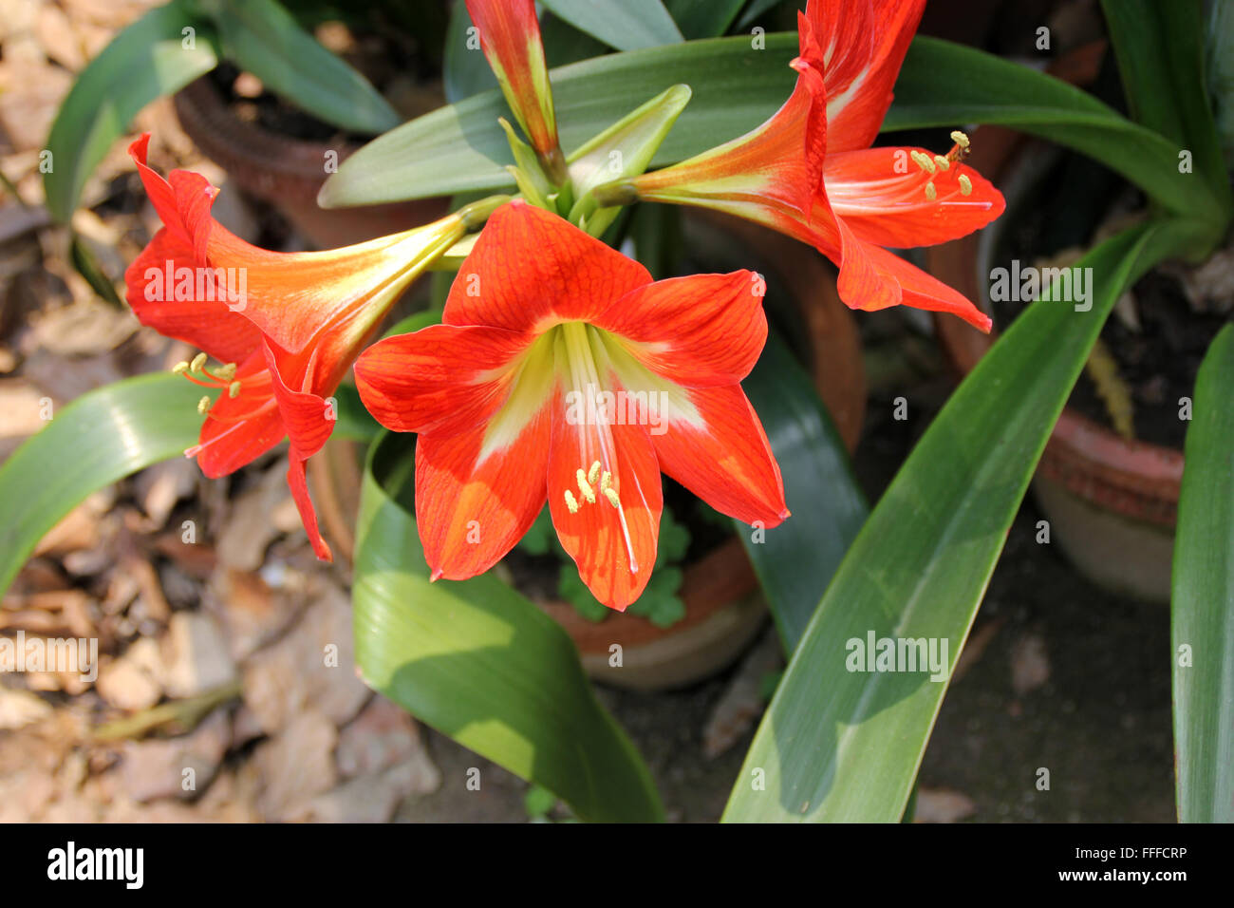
[INFO] the trumpet-shaped flower at 574,402_width: 109 millimeters
[INFO] the orange-red petal at 600,521 est. width: 32 millimeters
